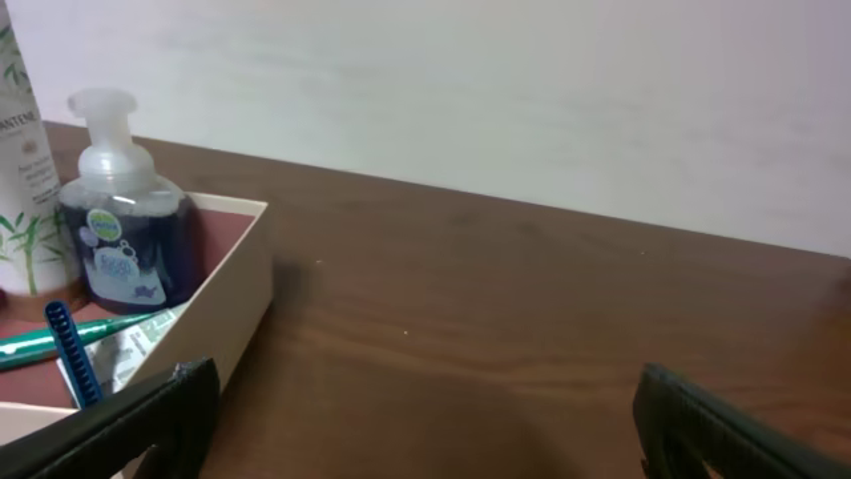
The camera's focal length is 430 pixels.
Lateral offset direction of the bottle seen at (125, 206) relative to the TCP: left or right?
Left, judging by the image.
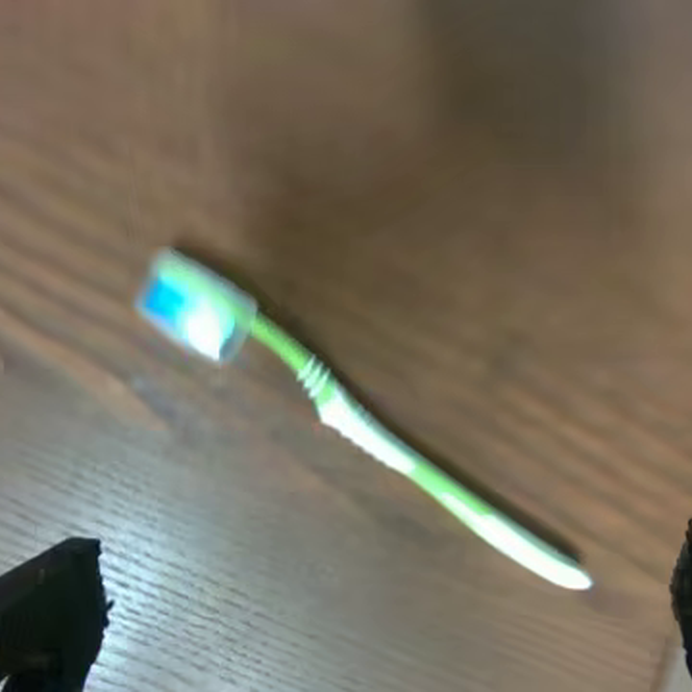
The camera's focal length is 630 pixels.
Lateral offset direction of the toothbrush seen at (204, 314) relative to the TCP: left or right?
Left, judging by the image.
